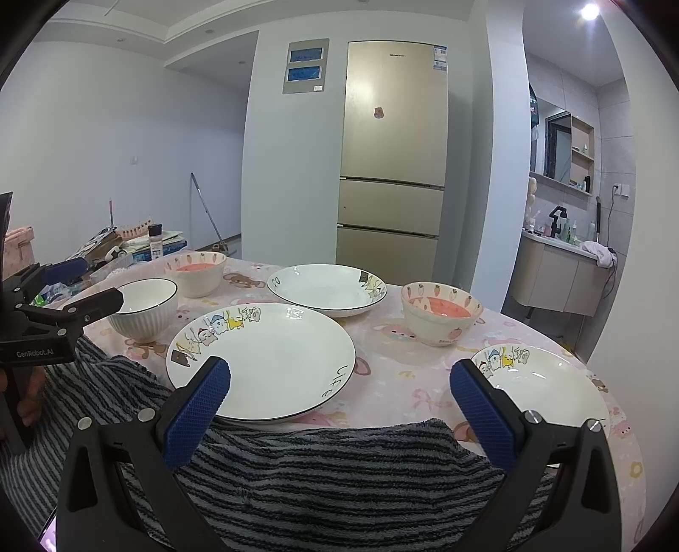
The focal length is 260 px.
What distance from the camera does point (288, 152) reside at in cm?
174.9

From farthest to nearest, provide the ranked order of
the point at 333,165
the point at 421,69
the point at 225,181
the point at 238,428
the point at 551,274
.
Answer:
the point at 225,181, the point at 333,165, the point at 551,274, the point at 421,69, the point at 238,428

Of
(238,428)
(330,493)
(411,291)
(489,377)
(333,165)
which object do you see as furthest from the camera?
(333,165)

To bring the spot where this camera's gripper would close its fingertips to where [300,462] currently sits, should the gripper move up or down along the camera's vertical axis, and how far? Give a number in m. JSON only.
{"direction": "down", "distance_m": 0.068}

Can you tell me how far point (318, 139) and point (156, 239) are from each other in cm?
149.6

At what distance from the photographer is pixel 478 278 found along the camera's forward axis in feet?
4.318

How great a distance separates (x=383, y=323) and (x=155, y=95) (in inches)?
124.62

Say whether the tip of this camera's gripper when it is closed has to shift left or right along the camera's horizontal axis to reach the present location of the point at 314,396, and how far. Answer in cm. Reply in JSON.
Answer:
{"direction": "left", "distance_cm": 2.3}

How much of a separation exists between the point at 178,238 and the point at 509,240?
150.6cm

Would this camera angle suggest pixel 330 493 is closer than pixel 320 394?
Yes

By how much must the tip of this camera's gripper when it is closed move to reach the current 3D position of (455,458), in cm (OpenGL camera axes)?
(7.9, -8.3, -0.6)

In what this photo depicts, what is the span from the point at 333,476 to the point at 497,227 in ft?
4.701

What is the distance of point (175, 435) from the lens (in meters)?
0.058

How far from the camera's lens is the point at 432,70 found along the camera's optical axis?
92.1cm

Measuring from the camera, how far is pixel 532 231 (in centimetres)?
122.7

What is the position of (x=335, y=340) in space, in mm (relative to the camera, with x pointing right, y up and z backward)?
(-3, -67, -299)

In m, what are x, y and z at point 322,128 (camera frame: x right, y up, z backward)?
(-0.110, 1.108, -1.633)

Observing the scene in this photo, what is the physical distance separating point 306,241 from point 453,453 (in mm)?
1915

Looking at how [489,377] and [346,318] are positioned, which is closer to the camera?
[489,377]

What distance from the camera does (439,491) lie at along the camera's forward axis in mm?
112

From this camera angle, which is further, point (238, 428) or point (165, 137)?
point (165, 137)

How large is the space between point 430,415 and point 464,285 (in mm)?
1442

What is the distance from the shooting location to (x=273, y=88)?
1568mm

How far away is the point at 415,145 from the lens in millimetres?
1098

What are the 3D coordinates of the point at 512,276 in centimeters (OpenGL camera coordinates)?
(109.5, 4.4, -137.1)

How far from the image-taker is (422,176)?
1.145 m

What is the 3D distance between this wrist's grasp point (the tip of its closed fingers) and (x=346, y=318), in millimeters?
274
